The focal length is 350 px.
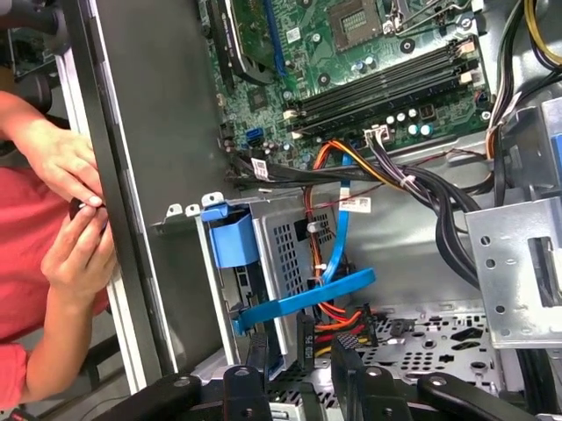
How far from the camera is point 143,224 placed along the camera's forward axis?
0.238m

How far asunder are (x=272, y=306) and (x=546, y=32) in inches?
10.83

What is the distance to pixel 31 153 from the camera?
49.1 cm

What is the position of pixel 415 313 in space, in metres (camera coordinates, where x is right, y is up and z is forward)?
(0.124, -0.090, 0.315)

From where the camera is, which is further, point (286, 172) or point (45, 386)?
point (45, 386)

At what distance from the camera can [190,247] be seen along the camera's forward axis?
0.299 metres

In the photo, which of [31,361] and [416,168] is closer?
[416,168]

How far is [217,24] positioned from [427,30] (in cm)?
20.8

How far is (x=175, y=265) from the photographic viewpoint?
27.0cm

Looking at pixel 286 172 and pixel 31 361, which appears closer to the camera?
pixel 286 172

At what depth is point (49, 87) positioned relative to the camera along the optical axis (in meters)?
0.695

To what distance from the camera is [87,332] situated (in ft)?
1.892

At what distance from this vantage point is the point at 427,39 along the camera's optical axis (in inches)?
10.97

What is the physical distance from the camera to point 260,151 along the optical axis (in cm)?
34.1

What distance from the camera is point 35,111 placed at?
0.590 metres

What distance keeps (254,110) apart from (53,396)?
0.698 meters

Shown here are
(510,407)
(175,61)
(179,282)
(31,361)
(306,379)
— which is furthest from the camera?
(31,361)

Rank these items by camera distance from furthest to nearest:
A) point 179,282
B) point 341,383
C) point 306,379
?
point 179,282 → point 306,379 → point 341,383

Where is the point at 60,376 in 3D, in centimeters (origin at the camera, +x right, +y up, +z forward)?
(-38.1, -28.4, 60.1)

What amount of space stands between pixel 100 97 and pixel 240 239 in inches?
5.47

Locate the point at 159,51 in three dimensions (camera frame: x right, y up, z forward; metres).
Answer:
(-0.106, 0.144, 0.306)

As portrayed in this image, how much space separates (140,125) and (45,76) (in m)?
0.603

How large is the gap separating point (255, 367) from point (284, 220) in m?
0.140
